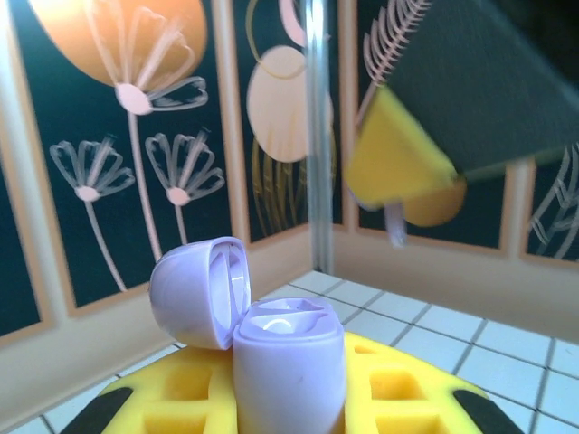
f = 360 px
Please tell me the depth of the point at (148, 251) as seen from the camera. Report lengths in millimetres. 600mm
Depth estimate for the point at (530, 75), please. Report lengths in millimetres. 87mm
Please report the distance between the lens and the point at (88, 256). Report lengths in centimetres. 52.7cm
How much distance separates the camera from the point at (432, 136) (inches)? 3.8in
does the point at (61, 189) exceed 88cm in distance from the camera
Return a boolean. false
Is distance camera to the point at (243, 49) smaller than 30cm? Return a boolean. false
